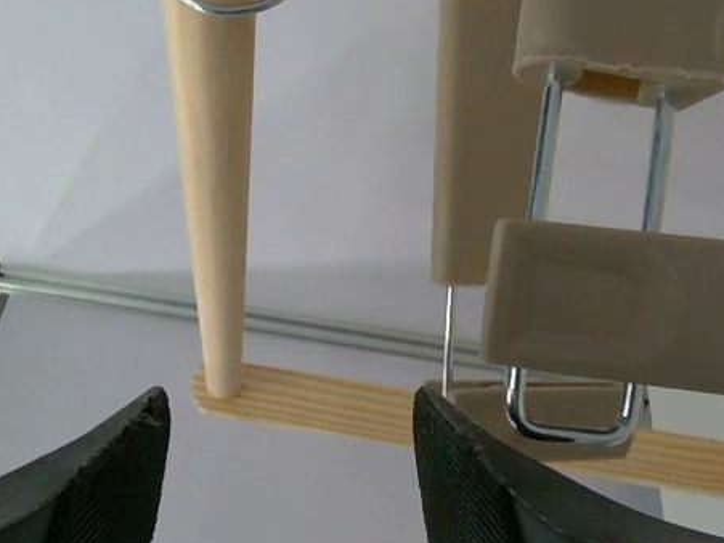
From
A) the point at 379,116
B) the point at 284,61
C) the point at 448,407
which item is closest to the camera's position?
the point at 448,407

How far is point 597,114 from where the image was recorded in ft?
1.779

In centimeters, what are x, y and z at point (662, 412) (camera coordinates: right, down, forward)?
(39.9, 18.9, 86.2)

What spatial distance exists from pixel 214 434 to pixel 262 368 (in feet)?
1.158

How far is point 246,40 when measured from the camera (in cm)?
19.5

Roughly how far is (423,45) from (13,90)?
379 mm

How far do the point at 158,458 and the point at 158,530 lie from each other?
0.715m

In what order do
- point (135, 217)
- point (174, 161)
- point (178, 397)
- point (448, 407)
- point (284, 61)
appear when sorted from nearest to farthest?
point (448, 407) → point (284, 61) → point (174, 161) → point (135, 217) → point (178, 397)

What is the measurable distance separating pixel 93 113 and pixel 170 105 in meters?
0.082

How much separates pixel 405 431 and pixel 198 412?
1.346 feet

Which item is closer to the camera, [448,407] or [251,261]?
[448,407]

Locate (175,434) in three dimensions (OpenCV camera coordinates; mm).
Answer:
(-248, 217, 809)

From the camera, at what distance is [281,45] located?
1.676ft

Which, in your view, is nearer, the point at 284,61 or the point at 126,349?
the point at 284,61

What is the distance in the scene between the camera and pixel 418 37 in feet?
1.625

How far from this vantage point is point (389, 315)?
874 millimetres

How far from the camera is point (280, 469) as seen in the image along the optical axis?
2.666 ft

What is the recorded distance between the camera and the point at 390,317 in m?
0.878

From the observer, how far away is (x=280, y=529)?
2.547 ft

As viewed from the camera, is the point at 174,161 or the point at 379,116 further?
the point at 174,161

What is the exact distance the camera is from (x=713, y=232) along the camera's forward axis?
0.661m

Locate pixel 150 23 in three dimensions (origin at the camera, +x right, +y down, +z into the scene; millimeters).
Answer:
(-170, -198, 500)
